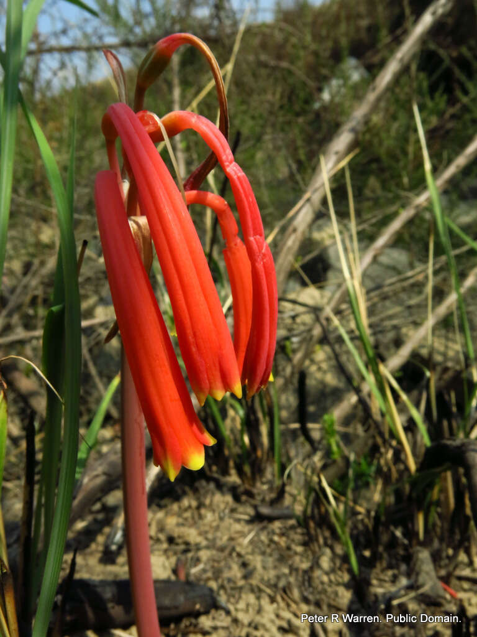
[request] i need the depth for the spot at (313, 518)
Options: 58.3 centimetres | 32.6 centimetres
[reply] 32.6 centimetres
[request] i need the depth for the long green leaf near (95, 427)
Options: 25.3 centimetres | 49.0 centimetres
[reply] 25.3 centimetres
[request] i need the depth for the curved flower tube near (148, 341)
Options: 116.2 centimetres | 31.2 centimetres | 16.1 centimetres | 60.2 centimetres
[reply] 16.1 centimetres
